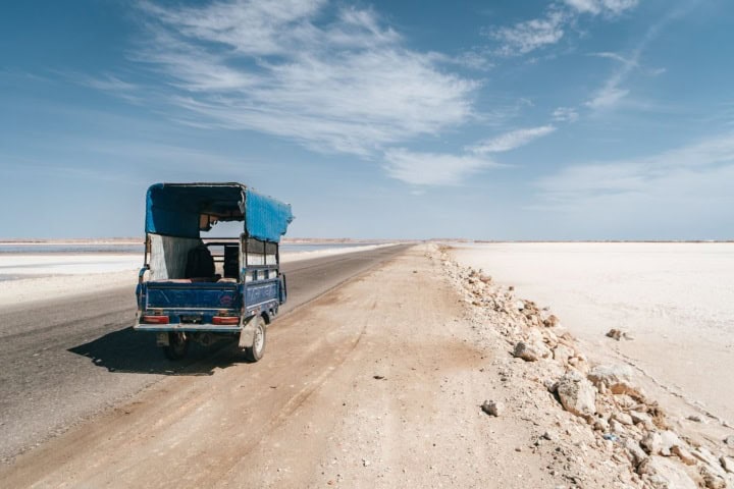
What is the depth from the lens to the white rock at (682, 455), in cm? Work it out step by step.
Opposite edges: (673, 446), (695, 464)
Real size across the line of sight ≈ 41.3 cm
Size in the image = √((695 - 673)² + (464 - 446)²) = 28 px
Focal length ≈ 430 px
Distance = focal length × real size / size in the image = 430 × 41.3 / 28 = 634.2 cm
